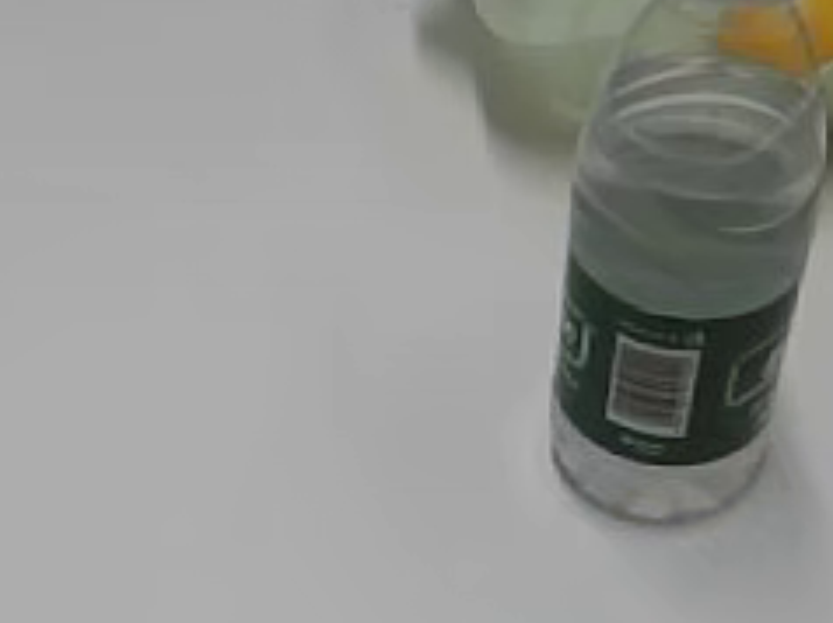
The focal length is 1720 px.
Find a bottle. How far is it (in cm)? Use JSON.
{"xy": [705, 138], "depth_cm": 38.2}
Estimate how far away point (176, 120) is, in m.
0.589
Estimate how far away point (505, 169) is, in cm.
57.0
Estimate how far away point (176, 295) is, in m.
0.527
